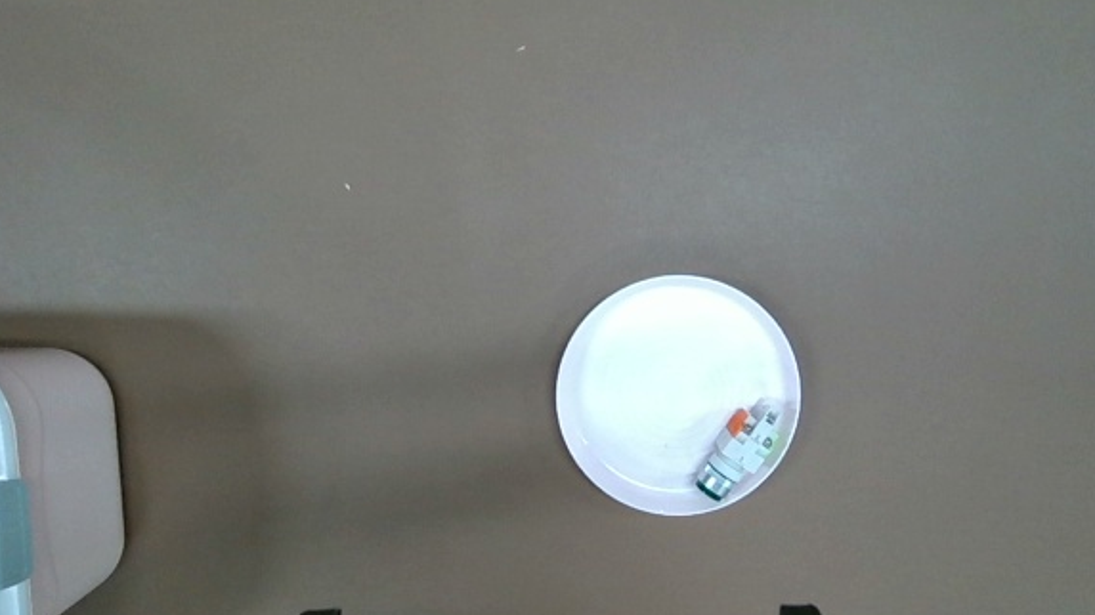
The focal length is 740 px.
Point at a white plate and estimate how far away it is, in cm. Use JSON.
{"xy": [679, 350], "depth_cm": 56.8}
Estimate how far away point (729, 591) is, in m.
0.594
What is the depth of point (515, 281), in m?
0.568
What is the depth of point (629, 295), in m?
0.559
